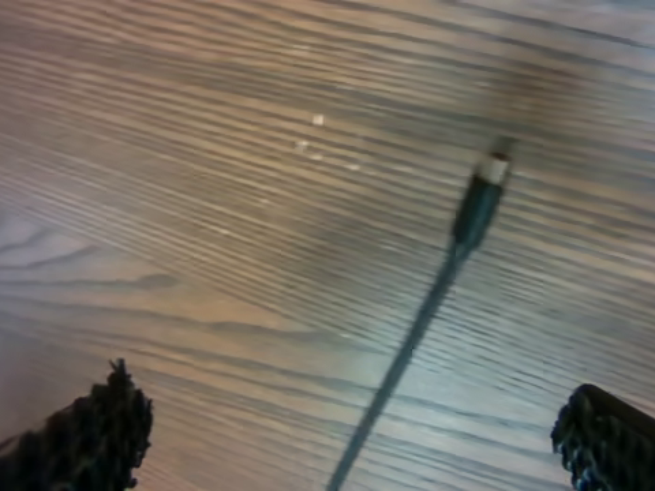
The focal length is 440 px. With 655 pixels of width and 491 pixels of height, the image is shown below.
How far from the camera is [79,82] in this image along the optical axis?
189mm

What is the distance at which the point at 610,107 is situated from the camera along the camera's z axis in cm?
11.1

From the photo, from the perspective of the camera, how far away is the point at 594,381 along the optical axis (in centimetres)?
13.4

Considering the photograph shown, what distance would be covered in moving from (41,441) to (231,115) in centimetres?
12.1

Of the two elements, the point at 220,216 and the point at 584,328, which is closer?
the point at 584,328

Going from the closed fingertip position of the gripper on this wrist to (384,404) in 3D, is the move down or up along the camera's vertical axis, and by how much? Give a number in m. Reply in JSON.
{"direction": "down", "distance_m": 0.028}

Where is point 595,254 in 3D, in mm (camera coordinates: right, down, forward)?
(79, 3, 123)

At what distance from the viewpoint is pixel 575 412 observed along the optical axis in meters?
0.089

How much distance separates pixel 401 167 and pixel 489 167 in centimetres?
2.7

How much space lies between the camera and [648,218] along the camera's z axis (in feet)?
0.375

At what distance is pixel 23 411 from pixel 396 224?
0.279 m

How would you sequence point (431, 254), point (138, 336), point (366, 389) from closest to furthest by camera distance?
point (431, 254) → point (366, 389) → point (138, 336)

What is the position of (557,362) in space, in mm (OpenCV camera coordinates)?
(75, 38, 137)

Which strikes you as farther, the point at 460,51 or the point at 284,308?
the point at 284,308

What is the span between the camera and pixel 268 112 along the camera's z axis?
0.156m

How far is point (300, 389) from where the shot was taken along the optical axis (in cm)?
18.7

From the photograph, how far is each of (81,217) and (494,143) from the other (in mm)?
185

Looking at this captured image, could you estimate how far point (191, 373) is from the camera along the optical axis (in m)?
0.213

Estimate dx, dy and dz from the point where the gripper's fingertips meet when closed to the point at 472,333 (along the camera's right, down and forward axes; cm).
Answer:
(4.2, -0.4, 5.2)

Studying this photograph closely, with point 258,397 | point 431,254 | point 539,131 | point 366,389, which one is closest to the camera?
point 539,131

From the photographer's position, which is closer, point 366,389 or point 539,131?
point 539,131

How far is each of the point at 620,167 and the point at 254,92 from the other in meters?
0.118

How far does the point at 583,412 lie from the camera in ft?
0.281

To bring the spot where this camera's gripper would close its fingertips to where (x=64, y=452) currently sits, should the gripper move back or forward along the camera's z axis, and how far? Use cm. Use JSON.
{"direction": "back", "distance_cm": 2.4}

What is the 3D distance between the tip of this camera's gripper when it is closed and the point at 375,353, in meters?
0.072

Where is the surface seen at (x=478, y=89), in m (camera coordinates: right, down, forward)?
(0.044, -0.045, 0.124)

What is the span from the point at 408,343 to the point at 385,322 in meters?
0.011
